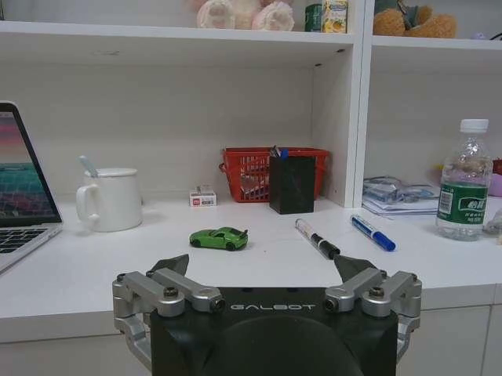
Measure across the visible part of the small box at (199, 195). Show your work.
Actual span ≈ 5.7 cm
Edges: (190, 195), (216, 195)
Apparent span = 216 − 190 = 26 px
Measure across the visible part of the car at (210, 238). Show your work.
Actual span ≈ 8.1 cm
Edges: (190, 238), (247, 238)
Apparent span = 247 − 190 = 57 px
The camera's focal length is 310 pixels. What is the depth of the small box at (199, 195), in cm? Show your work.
Distance from the camera = focal length × actual span / apparent span = 310 × 5.7 / 26 = 68.0 cm
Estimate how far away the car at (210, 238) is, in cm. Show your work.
Distance from the camera = focal length × actual span / apparent span = 310 × 8.1 / 57 = 44.1 cm
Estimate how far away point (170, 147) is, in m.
0.82
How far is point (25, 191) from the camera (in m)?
0.46
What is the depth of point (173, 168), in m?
0.83
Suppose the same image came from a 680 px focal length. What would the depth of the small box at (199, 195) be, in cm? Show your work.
Distance from the camera = focal length × actual span / apparent span = 680 × 5.7 / 26 = 149.1 cm
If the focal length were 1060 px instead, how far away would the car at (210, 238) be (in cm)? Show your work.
Distance from the camera = focal length × actual span / apparent span = 1060 × 8.1 / 57 = 150.6 cm
